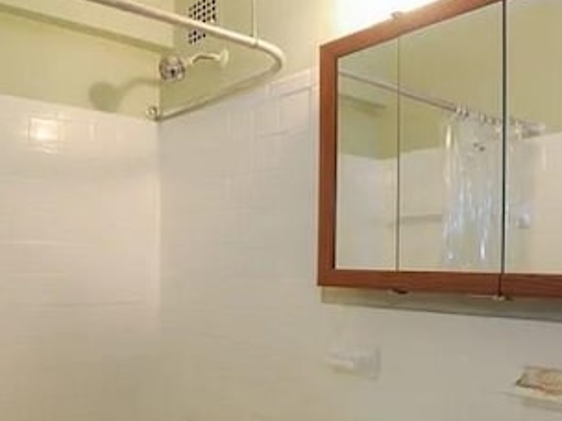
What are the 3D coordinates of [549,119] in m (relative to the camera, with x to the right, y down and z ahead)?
(0.45, -0.15, 1.05)

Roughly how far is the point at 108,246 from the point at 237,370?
1.98ft

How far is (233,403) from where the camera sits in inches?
58.9

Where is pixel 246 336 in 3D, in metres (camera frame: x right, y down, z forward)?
(-0.11, 0.37, 1.49)

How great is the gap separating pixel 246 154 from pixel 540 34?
738 millimetres

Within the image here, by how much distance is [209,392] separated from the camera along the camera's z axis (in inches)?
61.7

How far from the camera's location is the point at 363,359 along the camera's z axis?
1231 millimetres

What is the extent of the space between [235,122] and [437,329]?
818 millimetres

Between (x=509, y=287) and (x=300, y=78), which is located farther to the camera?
(x=300, y=78)

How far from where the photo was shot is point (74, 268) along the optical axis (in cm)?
158

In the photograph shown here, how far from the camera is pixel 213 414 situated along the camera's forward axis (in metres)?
1.55

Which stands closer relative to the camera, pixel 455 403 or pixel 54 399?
pixel 455 403

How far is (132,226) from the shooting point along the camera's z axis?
1.73 meters

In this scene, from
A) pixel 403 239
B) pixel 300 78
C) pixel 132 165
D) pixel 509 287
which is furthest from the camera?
pixel 132 165

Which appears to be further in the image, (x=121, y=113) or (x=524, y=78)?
(x=121, y=113)

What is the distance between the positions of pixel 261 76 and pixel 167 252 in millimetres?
660

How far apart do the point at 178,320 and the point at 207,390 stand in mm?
260

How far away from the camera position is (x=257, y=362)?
1.46 m

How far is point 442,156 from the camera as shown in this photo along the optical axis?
119 cm

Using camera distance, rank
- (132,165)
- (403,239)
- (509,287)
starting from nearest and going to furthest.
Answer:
1. (509,287)
2. (403,239)
3. (132,165)

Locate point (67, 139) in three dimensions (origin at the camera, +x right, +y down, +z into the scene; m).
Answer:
(-0.70, -0.24, 1.61)

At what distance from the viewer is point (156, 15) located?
1.32 meters

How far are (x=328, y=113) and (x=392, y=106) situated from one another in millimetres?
143
